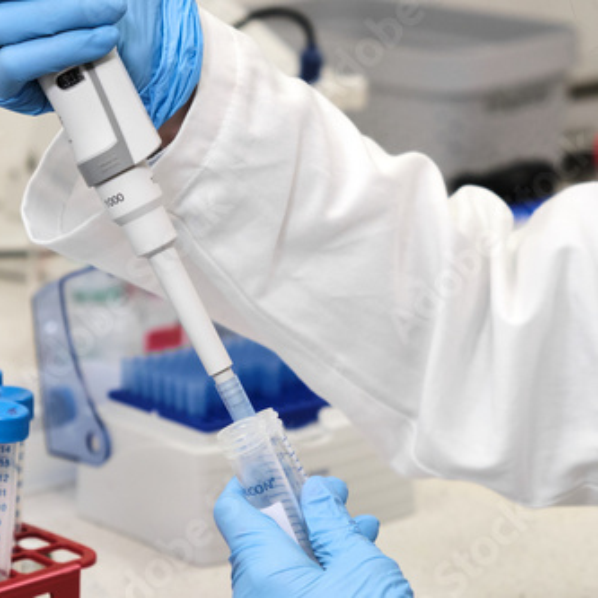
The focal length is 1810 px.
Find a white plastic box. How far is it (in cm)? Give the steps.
Pixel: (196, 473)
Edge pixels: (78, 487), (408, 480)
Size in pixels = sqrt((408 - 78)^2 + (487 - 480)^2) = 330 px
Physical size ≈ 14.9 cm
Distance = focal length * physical size / size in pixels = 1810 * 14.9 / 330 = 81.7 cm
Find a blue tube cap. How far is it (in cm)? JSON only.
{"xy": [0, 421], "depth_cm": 66.5}
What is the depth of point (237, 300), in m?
0.69
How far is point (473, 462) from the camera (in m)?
0.70
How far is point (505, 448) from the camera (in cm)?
70.0
